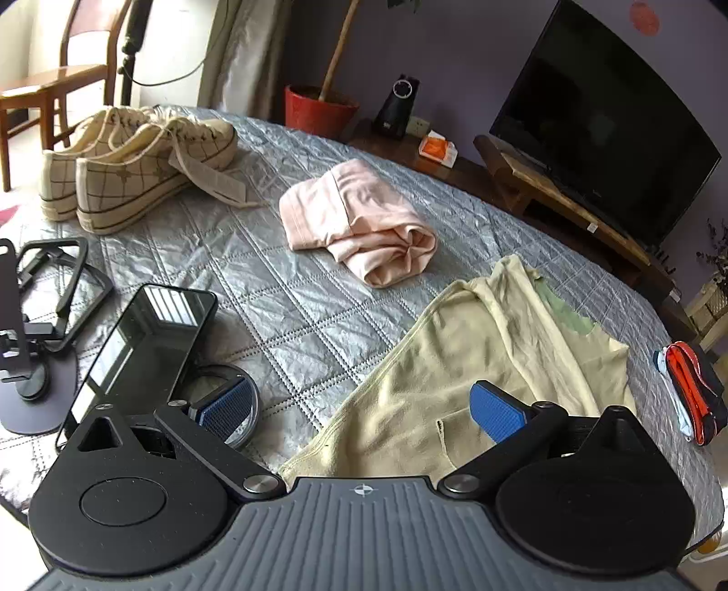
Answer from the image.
| viewer distance to the spot at x=426, y=302 (m) | 0.356 |
| straight-line distance the spot at x=327, y=498 to the spot at x=565, y=173 (m) | 1.389 |
| more remote of the spot at x=137, y=409 and the spot at x=536, y=223 | spot at x=536, y=223 |
| farther of the spot at x=476, y=104 and the spot at x=464, y=446 | spot at x=476, y=104 |
